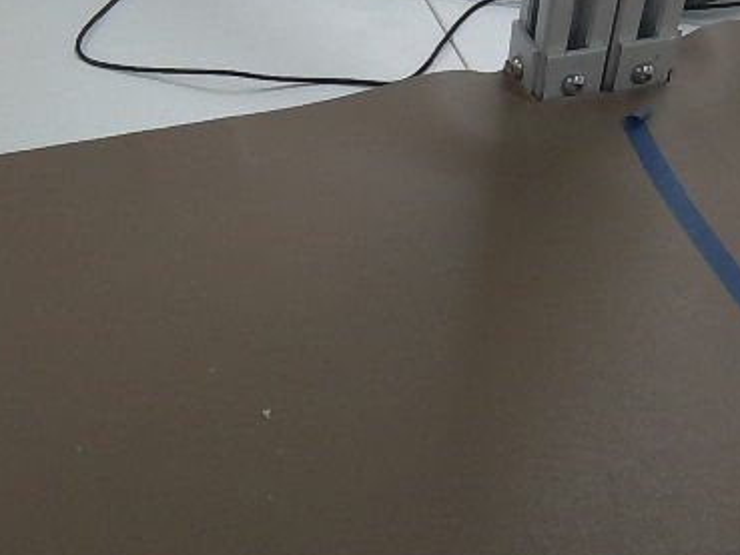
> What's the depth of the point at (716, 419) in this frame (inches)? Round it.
12 inches.
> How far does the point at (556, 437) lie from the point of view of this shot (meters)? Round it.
0.29 meters.
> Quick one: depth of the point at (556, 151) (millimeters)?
381 millimeters.
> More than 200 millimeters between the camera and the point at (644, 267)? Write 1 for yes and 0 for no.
1
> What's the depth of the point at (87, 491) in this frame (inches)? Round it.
11 inches.
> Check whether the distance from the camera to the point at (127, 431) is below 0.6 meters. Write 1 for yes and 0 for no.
1
